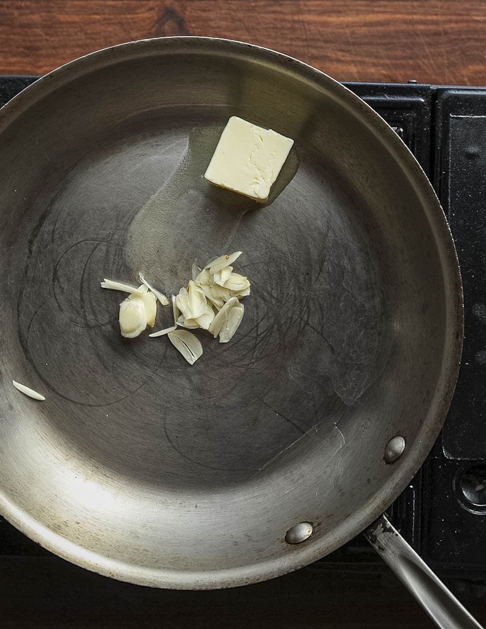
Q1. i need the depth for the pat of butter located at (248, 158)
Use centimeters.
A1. Roughly 44.8 cm

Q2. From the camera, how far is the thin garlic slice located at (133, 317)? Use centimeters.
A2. Roughly 45.5 cm

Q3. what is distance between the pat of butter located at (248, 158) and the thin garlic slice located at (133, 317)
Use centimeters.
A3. Roughly 10.1 cm

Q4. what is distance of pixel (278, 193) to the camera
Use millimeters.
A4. Roughly 468 mm

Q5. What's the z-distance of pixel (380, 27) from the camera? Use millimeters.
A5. Roughly 483 mm

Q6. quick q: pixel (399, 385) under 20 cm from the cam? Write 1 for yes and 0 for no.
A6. 0

